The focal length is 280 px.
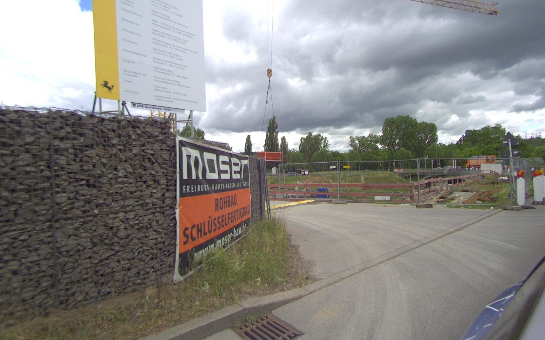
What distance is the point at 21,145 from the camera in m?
2.53

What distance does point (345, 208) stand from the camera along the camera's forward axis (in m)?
11.4

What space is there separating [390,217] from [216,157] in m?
6.65

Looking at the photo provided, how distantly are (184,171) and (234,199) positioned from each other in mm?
1987

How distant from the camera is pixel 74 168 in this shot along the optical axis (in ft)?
9.08

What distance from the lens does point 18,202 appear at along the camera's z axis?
2.51 meters

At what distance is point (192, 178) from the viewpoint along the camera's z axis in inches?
147

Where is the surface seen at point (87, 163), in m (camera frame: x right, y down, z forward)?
(-1.83, -0.03, 2.84)

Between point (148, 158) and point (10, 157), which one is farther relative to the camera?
point (148, 158)

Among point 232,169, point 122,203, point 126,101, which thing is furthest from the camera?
point 126,101

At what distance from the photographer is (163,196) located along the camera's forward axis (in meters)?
3.37

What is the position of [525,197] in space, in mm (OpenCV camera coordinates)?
(12570, 1455, 13816)

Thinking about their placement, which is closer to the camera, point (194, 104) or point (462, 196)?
point (194, 104)

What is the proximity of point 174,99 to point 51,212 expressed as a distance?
18.5ft

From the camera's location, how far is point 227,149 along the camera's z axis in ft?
17.3

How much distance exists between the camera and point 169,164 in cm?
341

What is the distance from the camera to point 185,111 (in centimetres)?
813

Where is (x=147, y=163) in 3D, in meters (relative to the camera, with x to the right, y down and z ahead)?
(-1.41, -0.04, 3.25)

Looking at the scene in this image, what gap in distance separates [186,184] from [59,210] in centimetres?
135

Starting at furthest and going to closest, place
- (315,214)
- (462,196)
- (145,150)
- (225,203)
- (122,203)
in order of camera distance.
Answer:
(462,196) > (315,214) > (225,203) > (145,150) > (122,203)

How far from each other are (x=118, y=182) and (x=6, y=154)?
931mm

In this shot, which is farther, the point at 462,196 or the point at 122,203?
the point at 462,196

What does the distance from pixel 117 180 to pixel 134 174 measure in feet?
0.66
